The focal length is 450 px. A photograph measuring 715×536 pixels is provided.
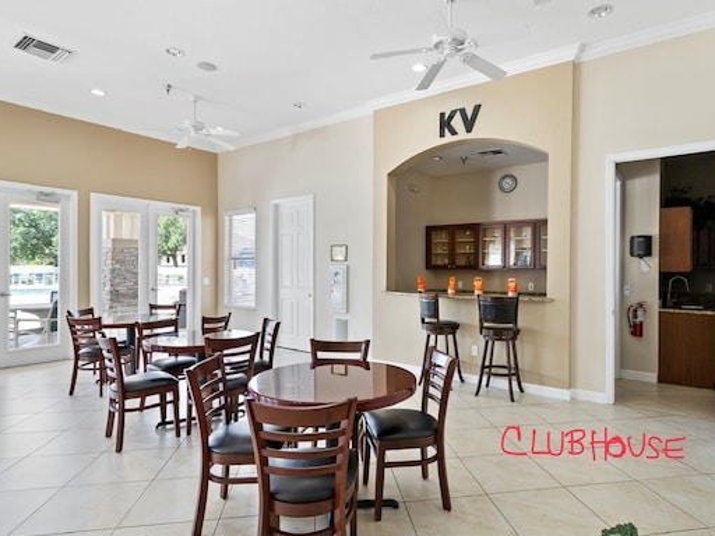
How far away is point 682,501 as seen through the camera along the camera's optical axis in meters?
2.48

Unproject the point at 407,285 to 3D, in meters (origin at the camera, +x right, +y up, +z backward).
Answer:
(0.87, -0.30, -7.68)

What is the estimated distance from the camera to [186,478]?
3.01 meters

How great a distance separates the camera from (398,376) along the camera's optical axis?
2.69 meters

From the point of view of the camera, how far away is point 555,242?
4540 mm

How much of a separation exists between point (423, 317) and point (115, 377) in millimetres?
3093

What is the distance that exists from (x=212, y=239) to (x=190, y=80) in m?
3.51

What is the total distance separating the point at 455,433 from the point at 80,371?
4866mm

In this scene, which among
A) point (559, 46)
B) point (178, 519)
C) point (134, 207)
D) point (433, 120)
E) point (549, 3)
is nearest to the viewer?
point (178, 519)

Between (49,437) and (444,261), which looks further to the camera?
(444,261)

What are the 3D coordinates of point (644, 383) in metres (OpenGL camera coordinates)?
(3.37, -1.35, -5.01)

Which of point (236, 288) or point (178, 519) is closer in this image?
point (178, 519)

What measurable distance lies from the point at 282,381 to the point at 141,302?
569cm

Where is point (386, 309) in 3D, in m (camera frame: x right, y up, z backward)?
(0.39, -0.54, -5.92)

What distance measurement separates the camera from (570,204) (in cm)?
443

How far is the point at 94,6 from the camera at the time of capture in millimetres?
3904

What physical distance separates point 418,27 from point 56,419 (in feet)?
15.5

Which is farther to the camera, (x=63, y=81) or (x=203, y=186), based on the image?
(x=203, y=186)

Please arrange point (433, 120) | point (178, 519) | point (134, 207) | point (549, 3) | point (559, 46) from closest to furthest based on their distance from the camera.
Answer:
point (178, 519)
point (549, 3)
point (559, 46)
point (433, 120)
point (134, 207)

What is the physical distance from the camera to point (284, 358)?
6.54 meters

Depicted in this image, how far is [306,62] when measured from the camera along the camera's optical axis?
15.9 ft

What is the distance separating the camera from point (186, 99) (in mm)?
6065

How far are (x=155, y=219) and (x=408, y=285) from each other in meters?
4.35
